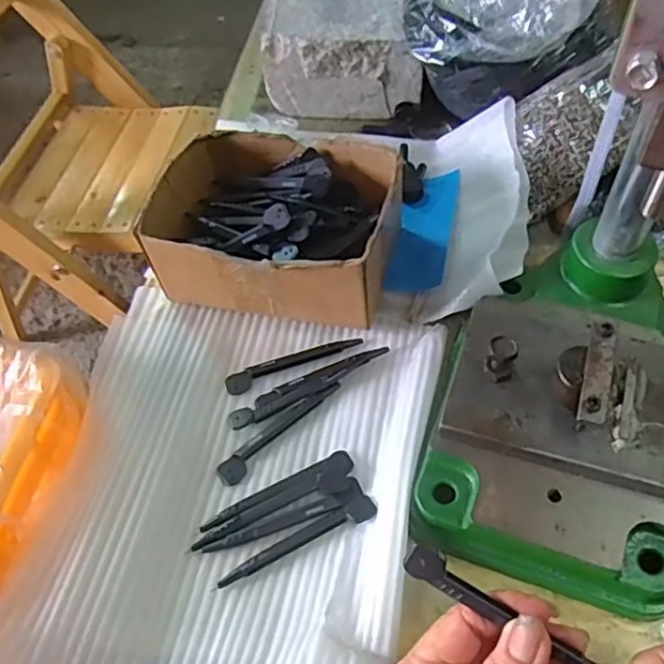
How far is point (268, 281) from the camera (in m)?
0.449
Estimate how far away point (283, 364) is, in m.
0.464
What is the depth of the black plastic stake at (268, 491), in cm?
40.7
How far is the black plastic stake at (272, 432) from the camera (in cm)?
43.5
